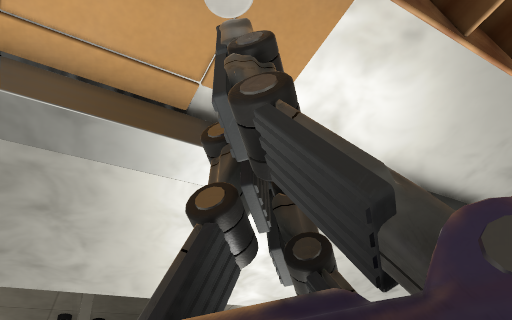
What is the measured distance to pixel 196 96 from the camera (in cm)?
31.0

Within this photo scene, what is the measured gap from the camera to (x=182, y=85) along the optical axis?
0.29 metres

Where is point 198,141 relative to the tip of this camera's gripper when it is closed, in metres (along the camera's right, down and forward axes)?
(-0.047, -0.002, 0.160)

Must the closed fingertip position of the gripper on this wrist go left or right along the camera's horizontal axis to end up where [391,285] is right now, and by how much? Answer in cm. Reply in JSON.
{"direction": "right", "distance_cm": 2.2}

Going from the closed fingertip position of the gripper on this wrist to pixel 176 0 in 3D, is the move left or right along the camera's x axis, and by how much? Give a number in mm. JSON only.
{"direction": "left", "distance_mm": 52}

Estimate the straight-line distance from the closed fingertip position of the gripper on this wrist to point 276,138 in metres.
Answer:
0.08

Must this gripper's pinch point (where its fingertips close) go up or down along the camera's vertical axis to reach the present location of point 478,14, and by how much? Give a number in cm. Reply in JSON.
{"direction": "up", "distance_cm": 5.8}

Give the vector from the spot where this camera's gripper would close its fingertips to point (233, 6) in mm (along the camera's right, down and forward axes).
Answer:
(-8, -52, 11)

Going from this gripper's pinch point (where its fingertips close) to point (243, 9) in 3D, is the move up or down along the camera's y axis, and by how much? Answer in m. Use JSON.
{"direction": "up", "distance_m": 0.051}

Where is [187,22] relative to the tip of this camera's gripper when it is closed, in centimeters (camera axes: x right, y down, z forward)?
(-4.7, -8.3, 11.3)

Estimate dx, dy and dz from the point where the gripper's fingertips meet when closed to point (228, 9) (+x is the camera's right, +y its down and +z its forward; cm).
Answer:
(-1.0, -5.1, 1.2)

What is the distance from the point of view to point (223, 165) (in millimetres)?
112

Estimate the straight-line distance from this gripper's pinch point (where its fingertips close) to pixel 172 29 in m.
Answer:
0.15

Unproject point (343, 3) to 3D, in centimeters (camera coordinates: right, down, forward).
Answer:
(6.2, -11.1, 26.1)

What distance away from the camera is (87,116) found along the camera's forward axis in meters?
0.27

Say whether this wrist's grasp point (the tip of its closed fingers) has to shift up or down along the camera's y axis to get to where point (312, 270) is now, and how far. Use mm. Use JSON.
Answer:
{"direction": "down", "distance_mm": 45}

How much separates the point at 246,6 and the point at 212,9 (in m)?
0.01

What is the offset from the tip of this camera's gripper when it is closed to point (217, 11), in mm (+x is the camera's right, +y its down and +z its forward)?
(-15, -50, 12)
